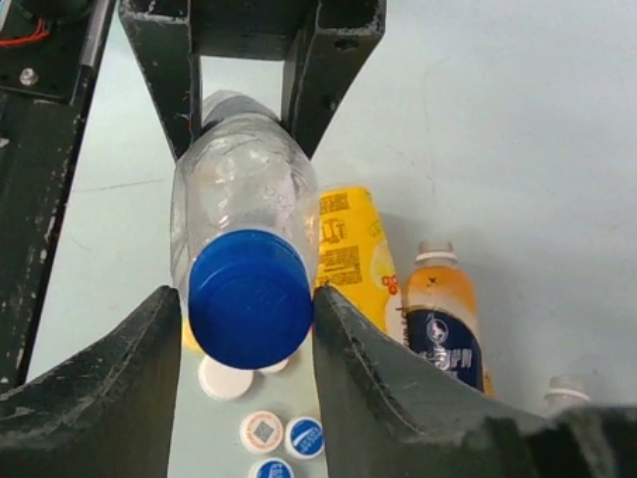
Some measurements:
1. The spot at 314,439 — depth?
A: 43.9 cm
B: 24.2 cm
A: 43.9 cm
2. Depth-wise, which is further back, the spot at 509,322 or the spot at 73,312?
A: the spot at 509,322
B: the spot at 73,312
A: the spot at 509,322
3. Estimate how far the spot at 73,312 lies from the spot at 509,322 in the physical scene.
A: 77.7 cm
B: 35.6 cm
B: 35.6 cm
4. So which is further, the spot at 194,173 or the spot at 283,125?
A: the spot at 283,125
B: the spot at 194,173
A: the spot at 283,125
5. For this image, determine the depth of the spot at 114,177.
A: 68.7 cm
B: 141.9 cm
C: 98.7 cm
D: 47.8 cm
D: 47.8 cm
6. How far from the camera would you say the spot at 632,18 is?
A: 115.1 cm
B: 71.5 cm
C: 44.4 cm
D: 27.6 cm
B: 71.5 cm
